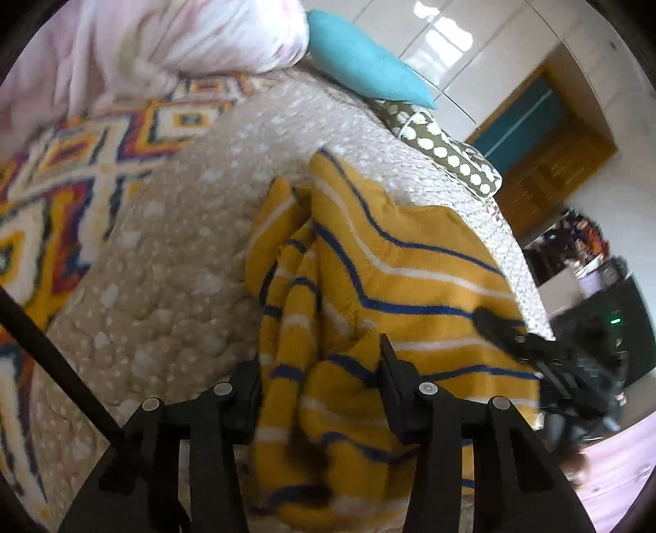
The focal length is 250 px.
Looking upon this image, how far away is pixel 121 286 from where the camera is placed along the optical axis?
0.10m

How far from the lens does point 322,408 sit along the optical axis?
3.45 inches

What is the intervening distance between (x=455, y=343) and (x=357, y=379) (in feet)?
0.24

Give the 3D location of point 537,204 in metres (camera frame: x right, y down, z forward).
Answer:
(2.286, -0.765, 1.929)

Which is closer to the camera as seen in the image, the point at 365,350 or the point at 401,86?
the point at 365,350

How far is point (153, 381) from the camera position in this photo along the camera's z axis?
0.300ft

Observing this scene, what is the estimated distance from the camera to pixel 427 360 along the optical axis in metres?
0.12

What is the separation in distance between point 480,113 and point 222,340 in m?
2.35

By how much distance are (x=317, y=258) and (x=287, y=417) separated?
0.08 metres

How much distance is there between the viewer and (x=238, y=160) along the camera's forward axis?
0.654ft

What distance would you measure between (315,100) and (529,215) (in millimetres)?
2750

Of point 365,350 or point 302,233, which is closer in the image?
point 365,350

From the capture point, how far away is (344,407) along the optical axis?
9.1cm

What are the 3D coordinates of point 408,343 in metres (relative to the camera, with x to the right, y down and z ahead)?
(0.043, 0.036, 0.124)

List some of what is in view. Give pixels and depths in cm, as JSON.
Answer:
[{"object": "speckled bedspread", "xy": [172, 246], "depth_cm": 12.9}, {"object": "yellow striped garment", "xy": [389, 279], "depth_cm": 13.8}]

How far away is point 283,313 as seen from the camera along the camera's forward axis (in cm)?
11.4

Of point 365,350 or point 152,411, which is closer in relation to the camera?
point 152,411

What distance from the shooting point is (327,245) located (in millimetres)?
130
